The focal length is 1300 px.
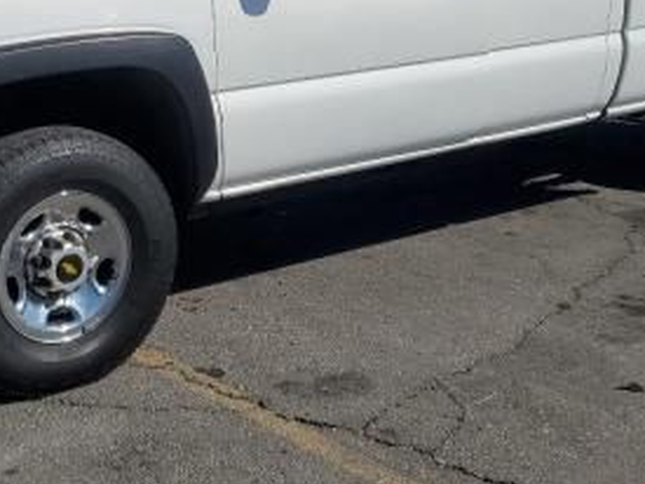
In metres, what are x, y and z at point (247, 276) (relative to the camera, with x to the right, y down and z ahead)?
(-0.30, 0.14, 5.24)

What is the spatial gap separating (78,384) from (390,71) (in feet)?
5.05

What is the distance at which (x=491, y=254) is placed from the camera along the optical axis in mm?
5536

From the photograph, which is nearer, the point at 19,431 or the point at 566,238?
the point at 19,431

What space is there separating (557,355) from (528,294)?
2.06 ft

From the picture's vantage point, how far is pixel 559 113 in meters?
5.34

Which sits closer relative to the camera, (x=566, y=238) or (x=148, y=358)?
(x=148, y=358)

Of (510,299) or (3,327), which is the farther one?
(510,299)

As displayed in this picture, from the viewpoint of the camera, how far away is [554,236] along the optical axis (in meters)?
5.83

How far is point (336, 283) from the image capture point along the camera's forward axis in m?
5.13

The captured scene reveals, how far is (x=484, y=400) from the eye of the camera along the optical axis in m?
4.08

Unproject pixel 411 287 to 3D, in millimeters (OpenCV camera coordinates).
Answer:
(344, 174, 5098)

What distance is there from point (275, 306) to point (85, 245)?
3.60 ft

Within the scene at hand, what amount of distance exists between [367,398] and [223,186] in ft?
2.74

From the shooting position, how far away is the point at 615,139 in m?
7.86

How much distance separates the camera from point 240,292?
16.6ft

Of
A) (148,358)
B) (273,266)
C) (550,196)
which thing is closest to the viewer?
(148,358)

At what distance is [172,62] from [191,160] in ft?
1.21

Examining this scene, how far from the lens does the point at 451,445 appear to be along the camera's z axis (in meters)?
3.78

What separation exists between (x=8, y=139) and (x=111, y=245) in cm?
48

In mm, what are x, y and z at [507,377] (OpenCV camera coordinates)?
(592, 429, 4259)

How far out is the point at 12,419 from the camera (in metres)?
3.89

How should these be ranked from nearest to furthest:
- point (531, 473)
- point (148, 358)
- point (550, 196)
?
point (531, 473)
point (148, 358)
point (550, 196)
